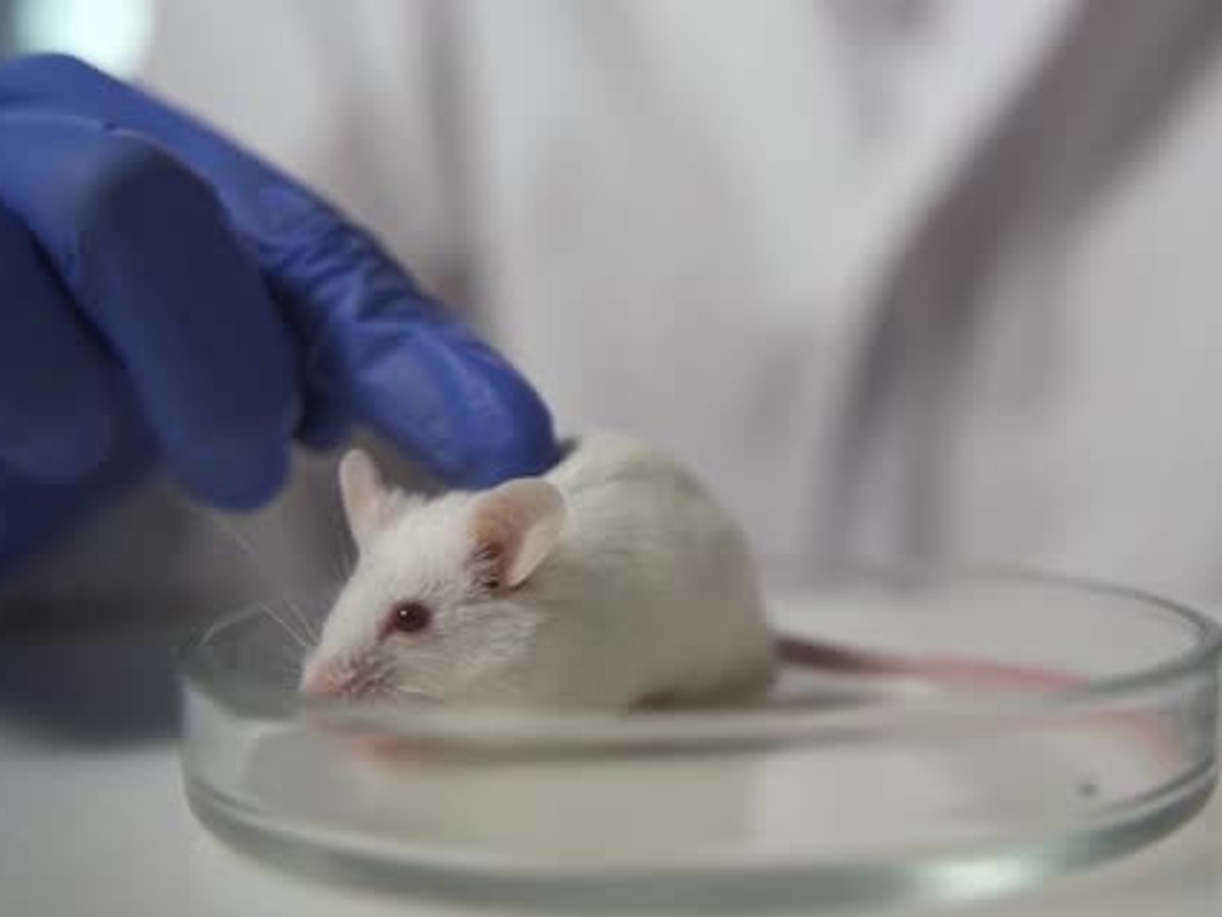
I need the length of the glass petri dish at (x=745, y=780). About 92 mm.
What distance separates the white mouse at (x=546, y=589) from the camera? About 253 mm.
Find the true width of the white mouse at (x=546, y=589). About 25 mm.
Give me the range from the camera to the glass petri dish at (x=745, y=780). About 201 mm.
